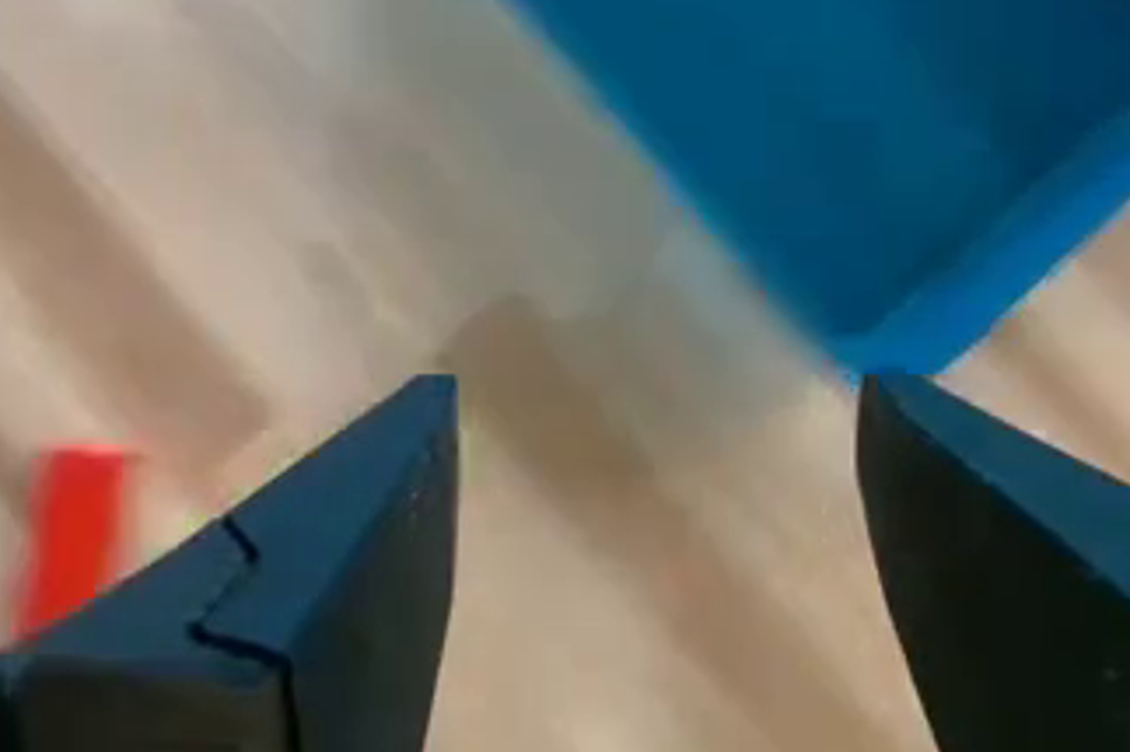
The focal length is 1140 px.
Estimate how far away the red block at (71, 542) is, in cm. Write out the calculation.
Real span ≈ 2.7 cm
Opposite edges: (30, 536), (120, 550)
Span in pixels = sqrt((120 - 30)^2 + (550 - 536)^2) = 91 px
Depth = focal length * real span / span in pixels = 1140 * 2.7 / 91 = 33.8 cm
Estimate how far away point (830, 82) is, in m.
0.38
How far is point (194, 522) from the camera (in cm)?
36.0
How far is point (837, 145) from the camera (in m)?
0.37
